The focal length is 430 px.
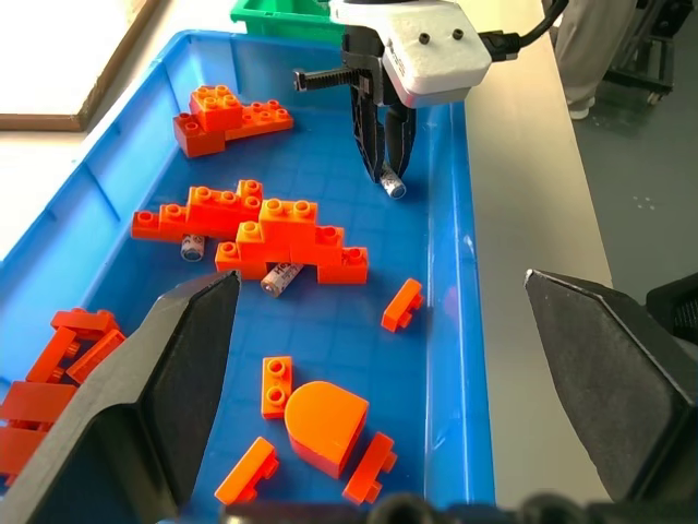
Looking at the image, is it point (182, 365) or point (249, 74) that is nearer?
point (182, 365)

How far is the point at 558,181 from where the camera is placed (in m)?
0.329

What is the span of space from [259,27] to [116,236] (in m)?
0.191

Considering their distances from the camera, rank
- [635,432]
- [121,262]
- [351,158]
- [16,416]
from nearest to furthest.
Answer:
[635,432], [16,416], [121,262], [351,158]

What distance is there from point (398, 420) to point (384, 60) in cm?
17.8

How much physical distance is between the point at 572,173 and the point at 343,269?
0.698 feet

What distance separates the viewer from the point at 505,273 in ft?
0.884

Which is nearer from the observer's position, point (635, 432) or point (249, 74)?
point (635, 432)

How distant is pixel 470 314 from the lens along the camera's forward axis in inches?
7.33

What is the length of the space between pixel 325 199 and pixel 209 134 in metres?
0.097

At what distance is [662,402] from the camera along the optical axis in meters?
0.062

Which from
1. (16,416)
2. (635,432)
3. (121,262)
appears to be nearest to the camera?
(635,432)

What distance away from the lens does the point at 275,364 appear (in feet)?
0.701

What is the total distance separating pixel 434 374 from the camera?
0.213 meters

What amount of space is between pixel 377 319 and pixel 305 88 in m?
0.148

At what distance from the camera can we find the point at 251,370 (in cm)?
22.0

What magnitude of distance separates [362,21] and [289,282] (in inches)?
5.67

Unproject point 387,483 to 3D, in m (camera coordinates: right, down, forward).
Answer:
(0.017, 0.097, 0.190)

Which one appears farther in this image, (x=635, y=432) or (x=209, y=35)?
(x=209, y=35)

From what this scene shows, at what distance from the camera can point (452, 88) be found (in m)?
0.206

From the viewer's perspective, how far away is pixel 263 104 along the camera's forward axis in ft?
1.123

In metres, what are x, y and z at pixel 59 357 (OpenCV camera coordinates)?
(-0.137, 0.045, 0.203)

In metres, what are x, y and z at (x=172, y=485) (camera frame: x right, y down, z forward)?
(-0.028, 0.036, 0.069)
